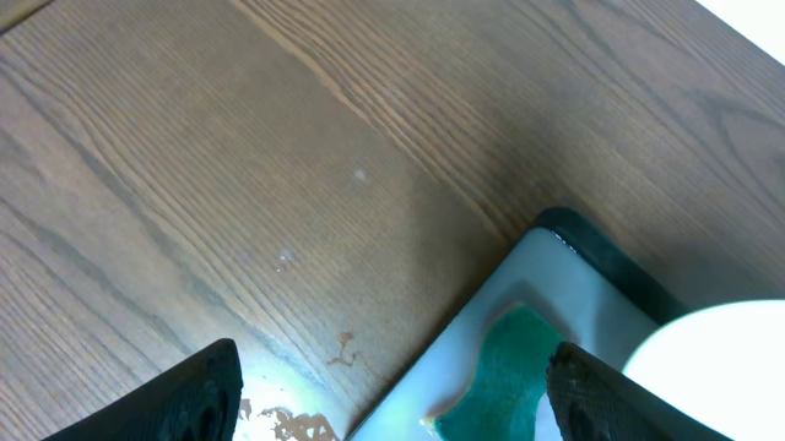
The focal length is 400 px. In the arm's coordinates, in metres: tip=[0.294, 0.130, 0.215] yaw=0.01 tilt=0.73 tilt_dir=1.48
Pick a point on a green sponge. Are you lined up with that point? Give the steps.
Green sponge: at (492, 415)
Going straight down, the gripper lands at: (366, 338)
Offset right in the picture ≈ 0.088 m
Offset up in the picture ≈ -0.050 m
Picture right, in the arm's axes = (cos(yaw), sin(yaw)) = (cos(0.01), sin(0.01)) = (1.000, 0.010)
Picture up, in the arm's axes = (-sin(yaw), cos(yaw)) = (-0.010, 1.000)
Move = offset right × picture right + offset up × picture up = 0.088 × (1.000, 0.010) + (-0.050) × (-0.010, 1.000) = (0.088, -0.049) m
New position = tip + move = (0.294, 0.130) + (0.088, -0.049) = (0.382, 0.081) m
Length of the move = √(0.088² + (-0.049)²) = 0.101 m
Lined up (within 0.02 m)? 0.101 ≥ 0.02, so no
